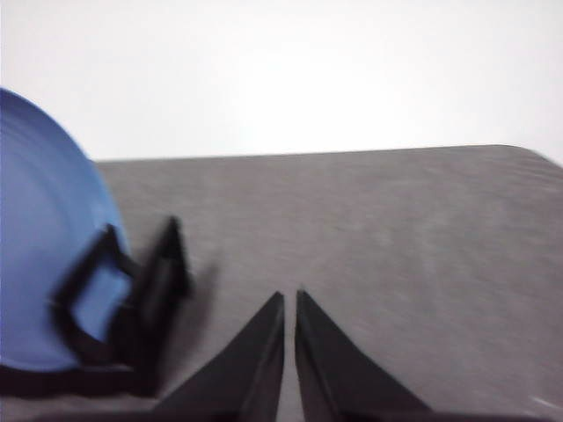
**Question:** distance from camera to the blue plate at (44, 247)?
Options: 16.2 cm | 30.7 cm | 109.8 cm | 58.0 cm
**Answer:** 30.7 cm

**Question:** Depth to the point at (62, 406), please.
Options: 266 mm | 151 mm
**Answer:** 266 mm

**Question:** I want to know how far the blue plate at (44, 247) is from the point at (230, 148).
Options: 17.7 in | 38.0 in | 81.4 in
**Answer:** 17.7 in

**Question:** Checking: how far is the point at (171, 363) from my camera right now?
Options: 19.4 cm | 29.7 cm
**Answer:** 29.7 cm

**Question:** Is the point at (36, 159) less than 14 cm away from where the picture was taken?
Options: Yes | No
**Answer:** No

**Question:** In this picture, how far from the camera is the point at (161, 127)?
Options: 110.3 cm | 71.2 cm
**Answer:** 71.2 cm

